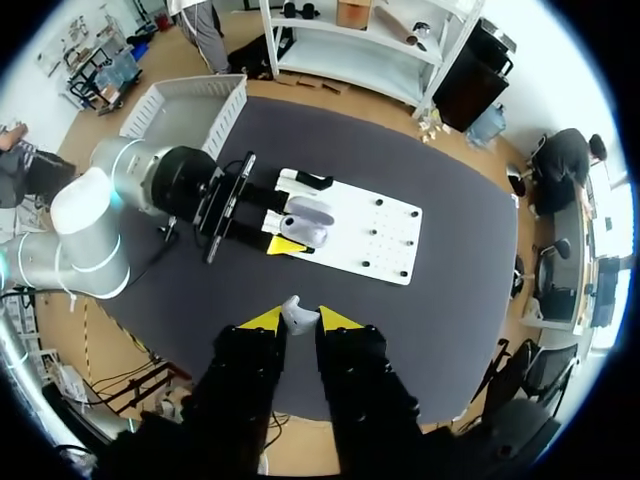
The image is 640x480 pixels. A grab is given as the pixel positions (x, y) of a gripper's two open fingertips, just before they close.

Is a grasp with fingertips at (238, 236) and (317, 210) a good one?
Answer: No

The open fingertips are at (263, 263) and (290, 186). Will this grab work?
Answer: Yes

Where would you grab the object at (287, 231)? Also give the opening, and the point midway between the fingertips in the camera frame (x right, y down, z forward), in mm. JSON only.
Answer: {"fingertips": [[266, 261], [294, 191]], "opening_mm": 81, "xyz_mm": [-28, -9, 223]}

